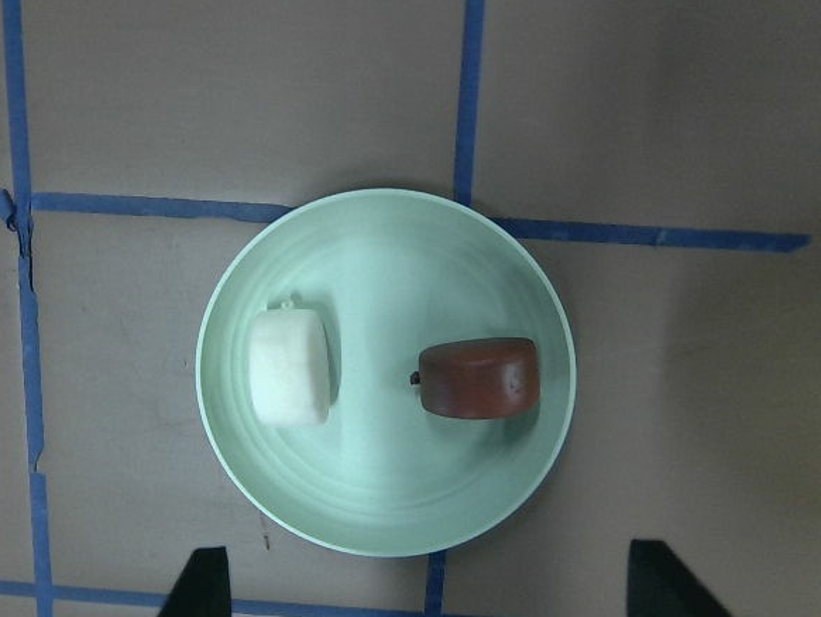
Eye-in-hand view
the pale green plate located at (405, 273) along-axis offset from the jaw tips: 200 mm
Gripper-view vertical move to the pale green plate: Up
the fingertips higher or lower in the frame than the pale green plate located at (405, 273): Lower
